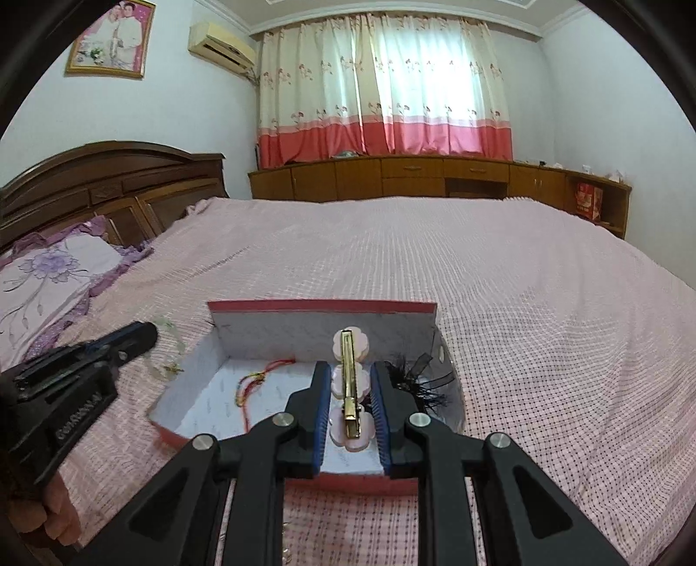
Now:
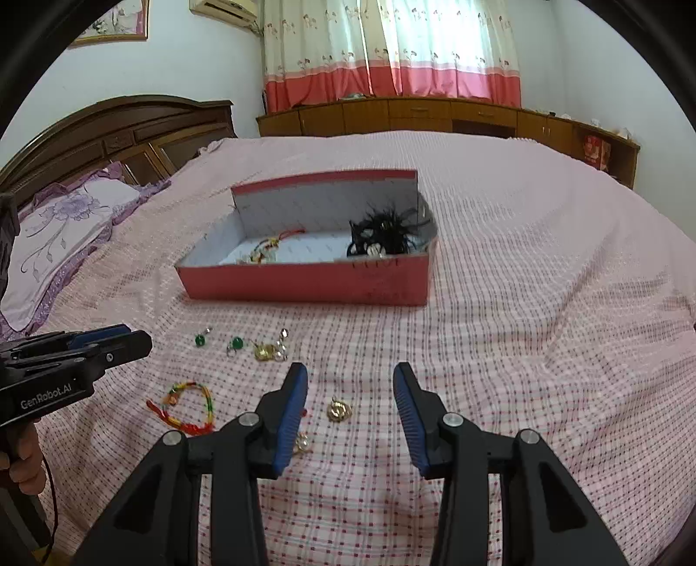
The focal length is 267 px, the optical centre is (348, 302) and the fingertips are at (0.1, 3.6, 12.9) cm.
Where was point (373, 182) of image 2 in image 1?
[381, 315]
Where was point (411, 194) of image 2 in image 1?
[426, 329]
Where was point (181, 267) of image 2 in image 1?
[153, 421]
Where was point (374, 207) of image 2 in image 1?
[382, 350]
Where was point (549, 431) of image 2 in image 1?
out of view
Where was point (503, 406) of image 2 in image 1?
out of view
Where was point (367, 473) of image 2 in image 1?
out of view
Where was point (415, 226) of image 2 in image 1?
[433, 382]
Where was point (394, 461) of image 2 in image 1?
out of view
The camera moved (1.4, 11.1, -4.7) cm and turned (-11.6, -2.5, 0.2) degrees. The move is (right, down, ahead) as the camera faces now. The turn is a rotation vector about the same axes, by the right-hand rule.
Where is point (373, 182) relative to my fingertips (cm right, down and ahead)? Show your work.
Match in image 1: (381, 315)
Lens distortion: too large to triangulate
Estimated depth ≈ 31.5 cm
Right of the camera ≈ 3.2 cm
Down from the camera ≈ -15.2 cm
Offset = (right, down, depth) - fingertips = (3.2, -15.2, 31.5) - (0.1, 3.6, 12.9) = (3.1, -18.8, 18.6) cm
Is that point where the fingertips would close? no
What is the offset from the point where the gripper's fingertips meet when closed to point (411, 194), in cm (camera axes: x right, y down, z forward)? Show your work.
Match in image 1: (426, 329)
Lens distortion: too large to triangulate
Estimated depth ≈ 31.3 cm
Right of the camera ≈ 8.0 cm
Down from the camera ≈ -13.7 cm
Offset = (right, down, depth) - fingertips = (8.0, -13.7, 31.3) - (0.1, 3.6, 12.9) = (7.9, -17.3, 18.4) cm
Is that point where the fingertips would close? no
